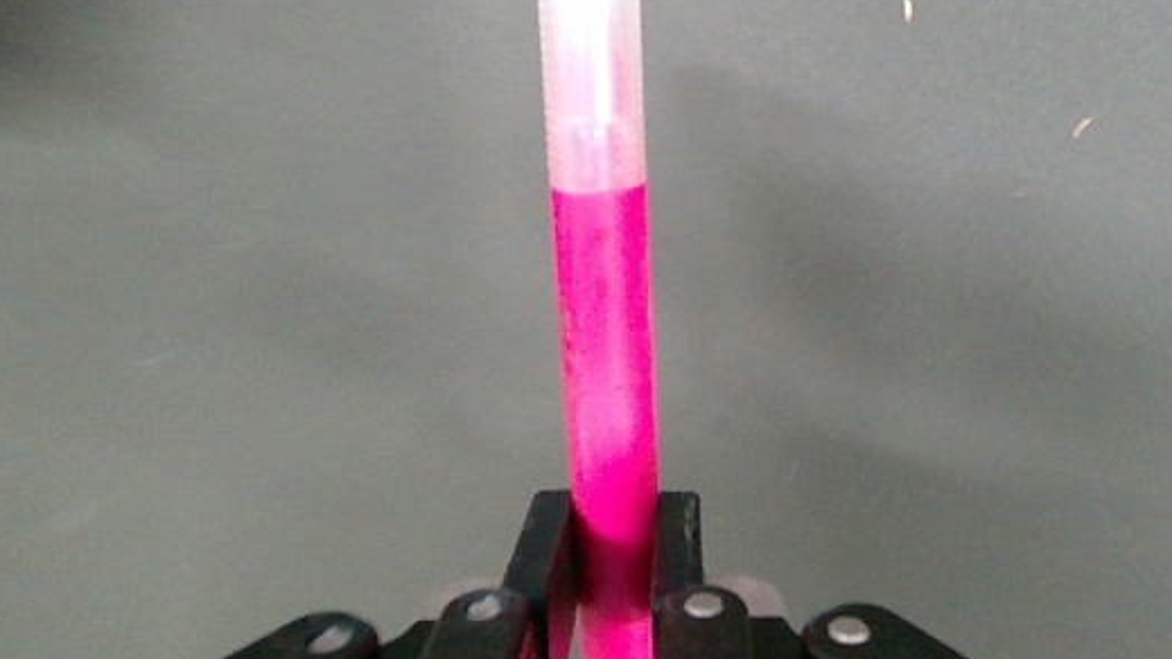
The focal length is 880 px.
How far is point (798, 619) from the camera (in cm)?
28.5
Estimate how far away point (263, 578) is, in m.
0.300
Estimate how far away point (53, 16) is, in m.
0.249
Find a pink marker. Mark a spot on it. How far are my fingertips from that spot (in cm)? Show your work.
Where the fingertips would meet: pixel (618, 581), depth ~ 16.4 cm
Pink marker: pixel (599, 357), depth ~ 13.9 cm
Ahead = object depth - fingertip depth = 13.9 - 16.4 = -2.5 cm
Right of the fingertips ~ -0.1 cm
Down from the fingertips ~ -4.5 cm
Straight-line distance = sqrt(ahead**2 + right**2 + down**2) = sqrt((-2.5)**2 + (-0.1)**2 + (-4.5)**2) = 5.1 cm
